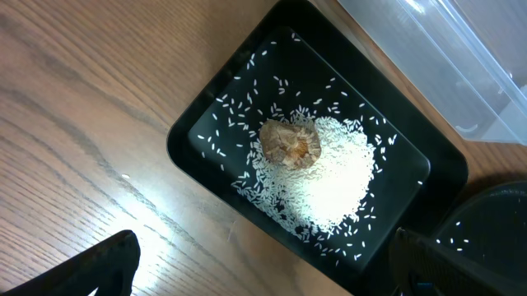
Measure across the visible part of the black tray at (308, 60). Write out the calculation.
True span ≈ 28.8 cm
Edges: (223, 68), (429, 233)
Span in pixels = sqrt((429 - 223)^2 + (233 - 68)^2) = 264 px
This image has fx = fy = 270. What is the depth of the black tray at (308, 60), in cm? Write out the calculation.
Distance = focal length * true span / span in pixels = 270 * 28.8 / 264 = 29.5 cm
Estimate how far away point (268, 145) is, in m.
0.261
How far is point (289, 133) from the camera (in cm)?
25.9
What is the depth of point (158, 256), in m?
0.260
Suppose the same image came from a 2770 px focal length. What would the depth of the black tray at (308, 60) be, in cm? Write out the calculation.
Distance = focal length * true span / span in pixels = 2770 * 28.8 / 264 = 302.2 cm
